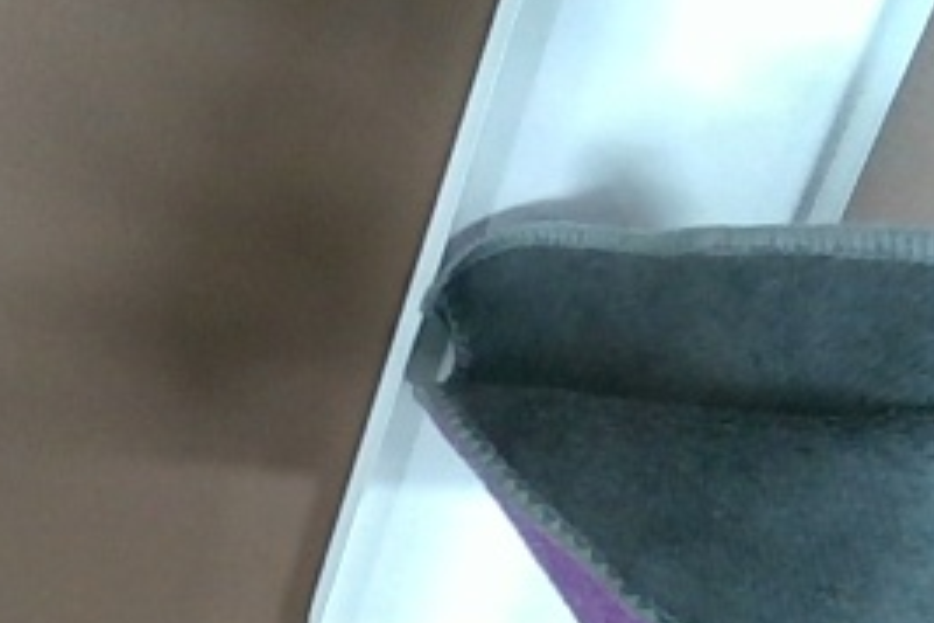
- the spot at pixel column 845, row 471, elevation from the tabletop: 129 mm
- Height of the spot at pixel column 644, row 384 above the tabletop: 82 mm
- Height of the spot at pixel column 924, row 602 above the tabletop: 143 mm
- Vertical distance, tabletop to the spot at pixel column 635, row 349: 77 mm
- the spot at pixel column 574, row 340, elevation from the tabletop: 61 mm
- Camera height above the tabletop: 281 mm
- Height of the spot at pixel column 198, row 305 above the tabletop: 0 mm
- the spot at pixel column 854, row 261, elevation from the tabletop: 110 mm
